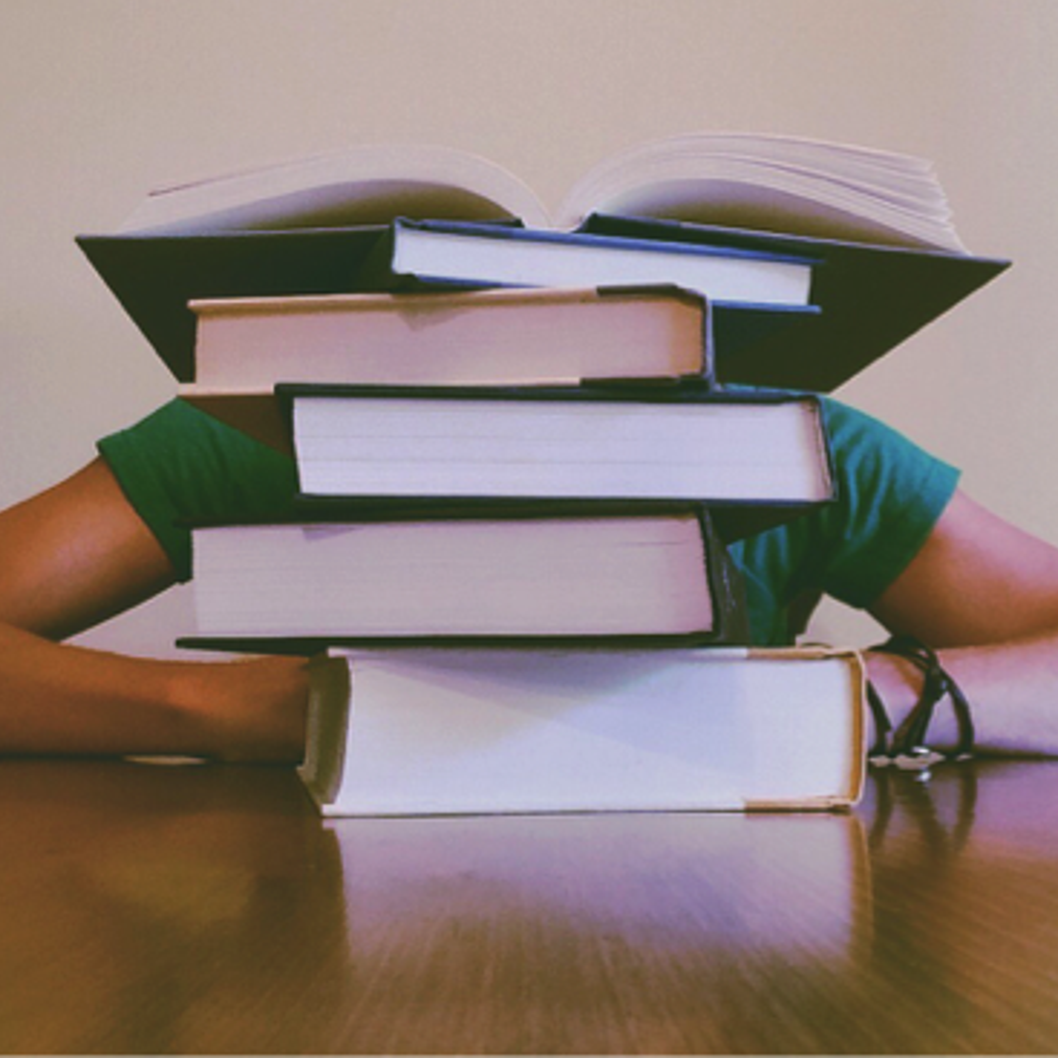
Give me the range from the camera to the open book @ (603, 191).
59.3 cm
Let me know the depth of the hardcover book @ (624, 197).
59.3 cm
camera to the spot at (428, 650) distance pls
56.9 cm
